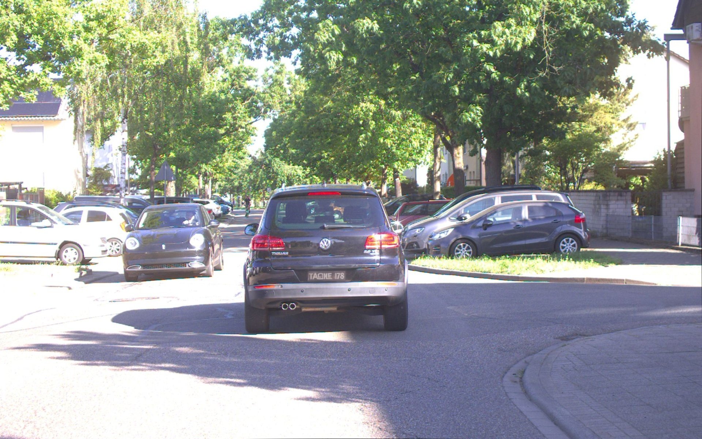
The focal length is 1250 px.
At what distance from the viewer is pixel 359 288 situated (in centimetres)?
1307

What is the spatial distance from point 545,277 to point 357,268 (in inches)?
454

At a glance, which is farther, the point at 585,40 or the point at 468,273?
the point at 585,40

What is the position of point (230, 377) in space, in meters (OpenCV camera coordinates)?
(-1.02, 1.39, 10.80)

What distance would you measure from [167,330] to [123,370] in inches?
144

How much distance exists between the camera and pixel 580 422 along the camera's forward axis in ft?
28.0

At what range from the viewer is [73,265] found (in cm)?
2874

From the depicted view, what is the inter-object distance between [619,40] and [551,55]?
720cm

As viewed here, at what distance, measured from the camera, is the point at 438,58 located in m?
42.7

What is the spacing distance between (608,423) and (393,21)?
32.8 meters

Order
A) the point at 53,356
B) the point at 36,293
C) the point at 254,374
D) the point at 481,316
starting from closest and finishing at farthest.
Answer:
the point at 254,374, the point at 53,356, the point at 481,316, the point at 36,293

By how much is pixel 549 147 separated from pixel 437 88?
11687 mm

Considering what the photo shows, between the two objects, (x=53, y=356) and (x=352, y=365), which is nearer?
(x=352, y=365)

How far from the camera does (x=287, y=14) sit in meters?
39.9

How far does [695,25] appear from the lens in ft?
129

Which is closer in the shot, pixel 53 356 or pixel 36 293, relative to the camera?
pixel 53 356

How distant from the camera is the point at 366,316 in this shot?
13671 mm

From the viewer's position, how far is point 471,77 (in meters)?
39.0

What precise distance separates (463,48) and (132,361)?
2754 centimetres

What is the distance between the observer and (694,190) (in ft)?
127

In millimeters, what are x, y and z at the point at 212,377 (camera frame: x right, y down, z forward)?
(-1167, 1387, 10770)

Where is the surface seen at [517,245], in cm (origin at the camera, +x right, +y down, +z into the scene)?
(410, 74, 3049)

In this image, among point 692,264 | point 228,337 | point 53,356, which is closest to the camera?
point 53,356
